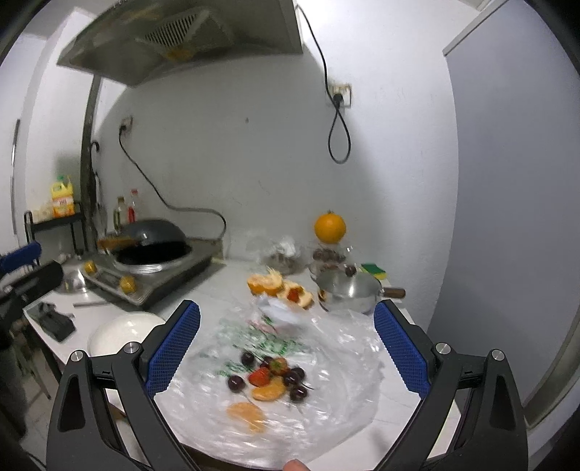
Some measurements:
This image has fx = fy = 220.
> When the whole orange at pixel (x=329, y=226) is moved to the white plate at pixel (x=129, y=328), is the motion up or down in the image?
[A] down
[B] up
A
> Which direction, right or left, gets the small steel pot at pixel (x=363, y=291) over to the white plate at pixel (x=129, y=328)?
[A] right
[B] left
B
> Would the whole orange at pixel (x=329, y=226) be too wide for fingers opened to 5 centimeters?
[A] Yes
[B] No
A
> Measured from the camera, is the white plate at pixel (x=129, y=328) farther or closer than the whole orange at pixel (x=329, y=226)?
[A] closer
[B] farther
A
